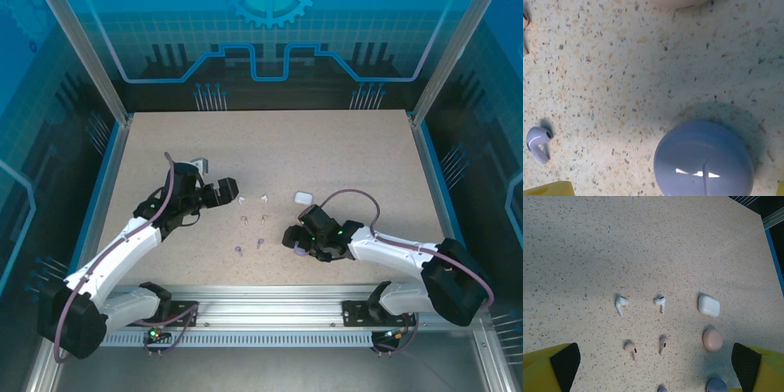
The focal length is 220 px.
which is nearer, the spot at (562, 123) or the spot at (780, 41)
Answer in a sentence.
The spot at (780, 41) is in front.
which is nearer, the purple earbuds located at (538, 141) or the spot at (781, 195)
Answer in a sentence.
The spot at (781, 195) is in front.
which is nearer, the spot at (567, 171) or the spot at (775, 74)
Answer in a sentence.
The spot at (775, 74) is in front.
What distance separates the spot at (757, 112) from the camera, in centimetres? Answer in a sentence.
The depth is 9.6 cm.
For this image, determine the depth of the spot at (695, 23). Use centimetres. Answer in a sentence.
That's 10.3 cm.
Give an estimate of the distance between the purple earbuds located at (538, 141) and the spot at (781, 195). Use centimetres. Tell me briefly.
About 16.2 cm.
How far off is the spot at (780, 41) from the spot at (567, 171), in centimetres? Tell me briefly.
About 16.9 cm.
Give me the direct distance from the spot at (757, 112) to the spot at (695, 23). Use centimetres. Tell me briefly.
roughly 5.1 cm
